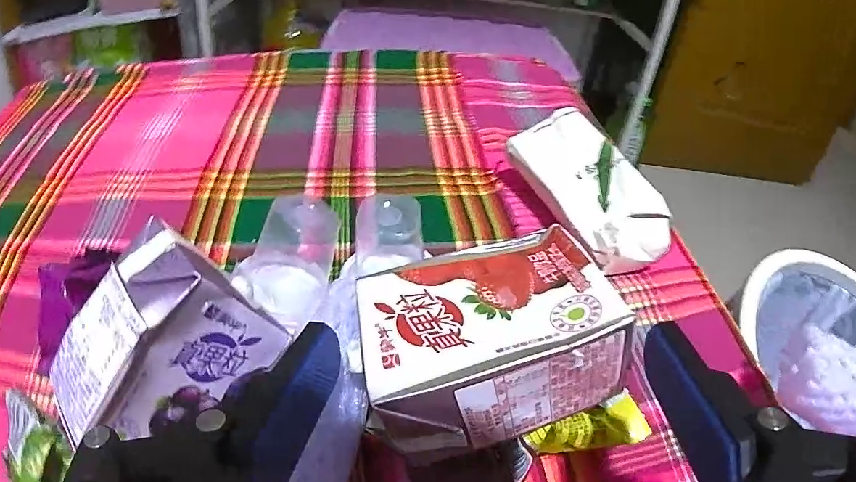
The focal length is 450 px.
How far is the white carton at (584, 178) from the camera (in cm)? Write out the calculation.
True size: about 9.8 cm
Opposite edges: (536, 123), (656, 260)
Apparent size = sqrt((656 - 536)^2 + (260 - 123)^2) = 182 px
Depth = focal length * true size / apparent size = 450 * 9.8 / 182 = 24.2 cm
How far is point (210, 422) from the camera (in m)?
0.063
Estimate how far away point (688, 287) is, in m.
0.221
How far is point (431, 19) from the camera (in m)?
1.041
